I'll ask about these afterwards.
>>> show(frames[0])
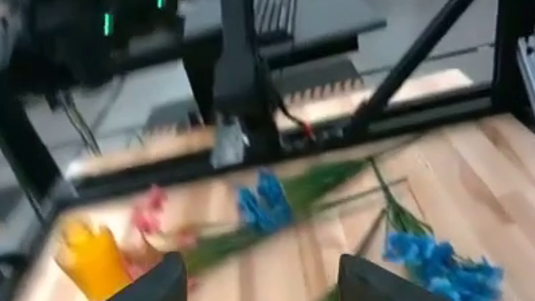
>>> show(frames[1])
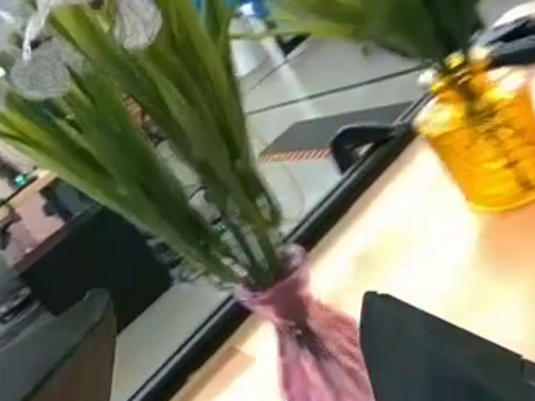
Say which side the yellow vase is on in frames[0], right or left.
left
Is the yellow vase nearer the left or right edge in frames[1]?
right
